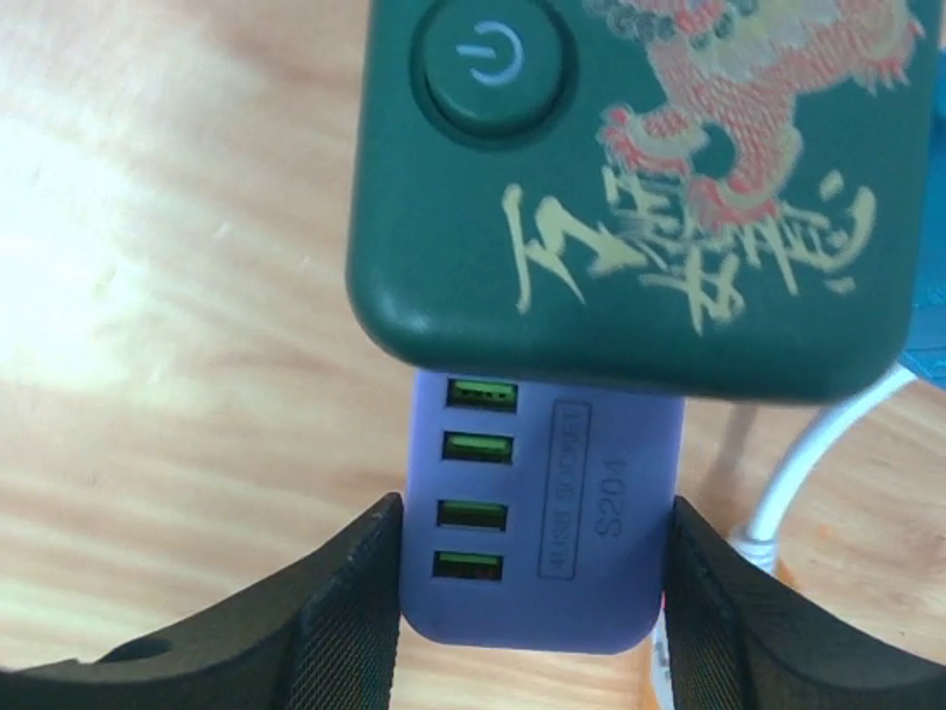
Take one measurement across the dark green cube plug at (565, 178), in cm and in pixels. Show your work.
Physical size ≈ 5.2 cm
Endpoints: (357, 163), (920, 206)
Apparent size = √((920 - 357)² + (206 - 163)²) = 565 px
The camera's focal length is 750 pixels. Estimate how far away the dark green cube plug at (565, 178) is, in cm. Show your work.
Depth = focal length × physical size / apparent size = 750 × 5.2 / 565 = 6.9 cm
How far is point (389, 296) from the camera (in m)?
0.067
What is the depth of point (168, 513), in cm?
19.2
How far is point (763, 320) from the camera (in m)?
0.069
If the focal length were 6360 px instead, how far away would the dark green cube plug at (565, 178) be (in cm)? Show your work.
Depth = focal length × physical size / apparent size = 6360 × 5.2 / 565 = 58.5 cm
